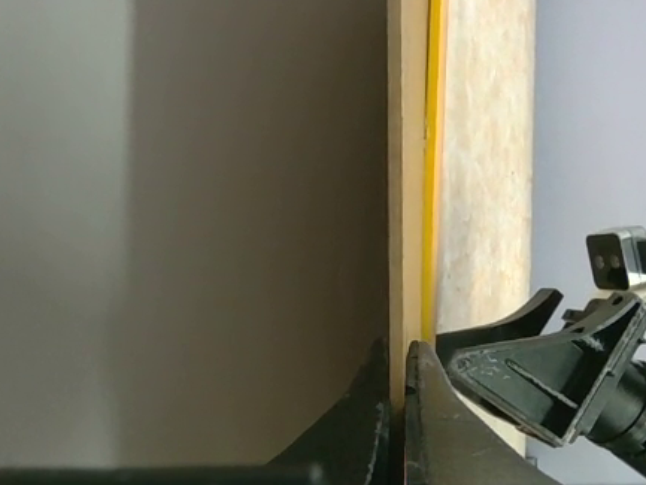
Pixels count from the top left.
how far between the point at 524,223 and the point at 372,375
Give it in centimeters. 68.5 cm
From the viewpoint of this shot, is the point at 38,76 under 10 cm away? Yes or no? no
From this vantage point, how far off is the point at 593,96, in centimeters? 82.1 cm
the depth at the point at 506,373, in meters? 0.354 m
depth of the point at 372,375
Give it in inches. 4.6 in
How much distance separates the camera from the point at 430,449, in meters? 0.081 m
